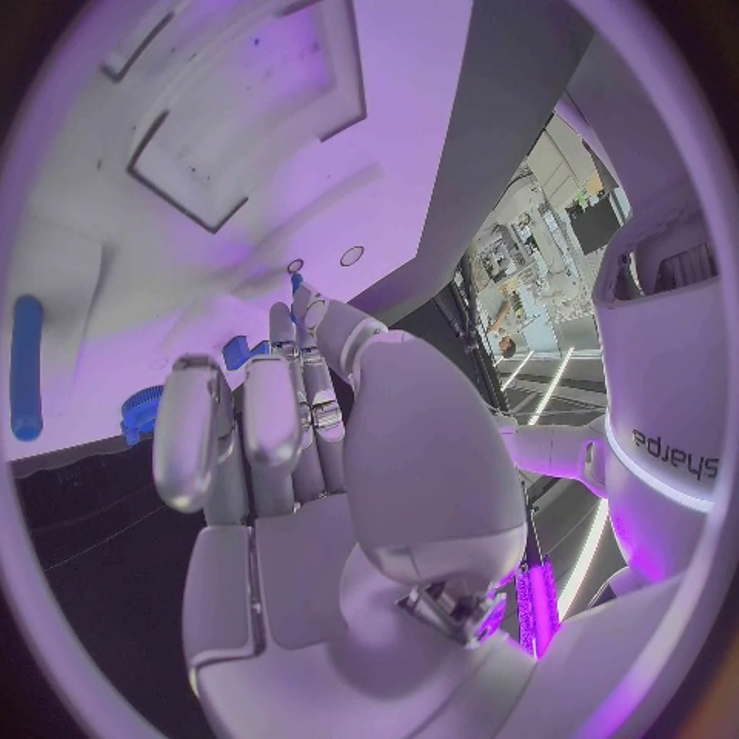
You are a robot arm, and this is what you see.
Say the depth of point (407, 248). The estimated depth of point (407, 248) from the camera is 22.6 cm.
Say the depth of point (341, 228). The estimated depth of point (341, 228) from the camera is 13.0 cm.
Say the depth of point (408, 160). The estimated depth of point (408, 160) from the camera is 10.6 cm.
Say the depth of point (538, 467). The estimated depth of point (538, 467) from the camera is 34.7 cm.
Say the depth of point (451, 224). The estimated depth of point (451, 224) from the camera is 22.7 cm.
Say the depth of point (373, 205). The estimated depth of point (373, 205) from the camera is 12.9 cm.
